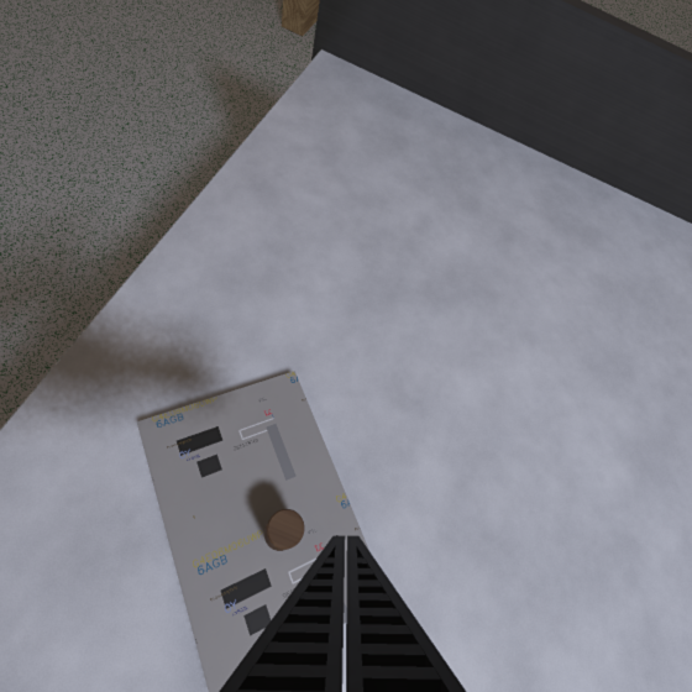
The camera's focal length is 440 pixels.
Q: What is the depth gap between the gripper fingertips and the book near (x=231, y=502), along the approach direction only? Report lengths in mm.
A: Depth-wise, along the approach, the book near (x=231, y=502) lies in front of the fingers by 148 mm.
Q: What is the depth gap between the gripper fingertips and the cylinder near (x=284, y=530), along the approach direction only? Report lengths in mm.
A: Depth-wise, along the approach, the cylinder near (x=284, y=530) lies in front of the fingers by 112 mm.
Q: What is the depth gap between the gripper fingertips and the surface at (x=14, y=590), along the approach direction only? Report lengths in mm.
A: Depth-wise, along the approach, the surface at (x=14, y=590) lies in front of the fingers by 111 mm.
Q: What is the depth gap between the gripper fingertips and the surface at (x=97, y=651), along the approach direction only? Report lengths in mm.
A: Depth-wise, along the approach, the surface at (x=97, y=651) lies in front of the fingers by 107 mm.
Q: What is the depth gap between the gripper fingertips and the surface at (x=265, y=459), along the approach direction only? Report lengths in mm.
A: Depth-wise, along the approach, the surface at (x=265, y=459) lies in front of the fingers by 165 mm.
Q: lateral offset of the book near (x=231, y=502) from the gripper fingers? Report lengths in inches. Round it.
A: Relative to the jaws, the side-to-side position of the book near (x=231, y=502) is 3 in left.
